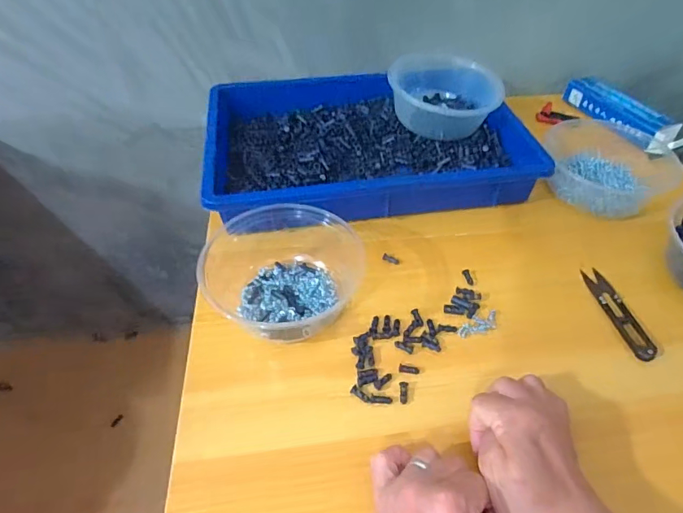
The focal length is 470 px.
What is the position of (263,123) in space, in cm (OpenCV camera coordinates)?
(-10.2, -17.3, 61.1)

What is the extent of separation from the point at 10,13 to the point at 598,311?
76.1cm

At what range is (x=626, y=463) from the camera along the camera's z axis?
345 millimetres

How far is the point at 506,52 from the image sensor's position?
0.682 meters

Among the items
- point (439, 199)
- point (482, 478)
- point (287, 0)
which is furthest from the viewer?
point (287, 0)

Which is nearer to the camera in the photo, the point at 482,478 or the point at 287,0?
the point at 482,478

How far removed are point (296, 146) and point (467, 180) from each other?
0.709ft

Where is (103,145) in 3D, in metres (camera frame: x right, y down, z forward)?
(-0.363, -0.170, 0.729)

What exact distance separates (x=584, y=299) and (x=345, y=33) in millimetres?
463

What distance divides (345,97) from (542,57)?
310 millimetres

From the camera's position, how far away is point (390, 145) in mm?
590

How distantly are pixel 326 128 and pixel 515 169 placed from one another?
24.3cm

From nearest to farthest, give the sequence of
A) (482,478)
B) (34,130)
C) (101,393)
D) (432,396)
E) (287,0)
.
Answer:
(482,478)
(432,396)
(287,0)
(34,130)
(101,393)

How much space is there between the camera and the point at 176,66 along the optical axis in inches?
25.51

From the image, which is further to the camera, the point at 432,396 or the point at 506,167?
the point at 506,167

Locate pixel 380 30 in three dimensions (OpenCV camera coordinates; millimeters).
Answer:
(56, -320, 649)

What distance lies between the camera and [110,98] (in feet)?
2.235

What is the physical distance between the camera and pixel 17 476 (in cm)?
85.5

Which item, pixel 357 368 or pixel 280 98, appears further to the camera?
pixel 280 98

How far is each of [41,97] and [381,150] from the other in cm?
49.2

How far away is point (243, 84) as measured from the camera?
0.643m

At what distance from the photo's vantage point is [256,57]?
64.0 cm

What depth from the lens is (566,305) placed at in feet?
1.433
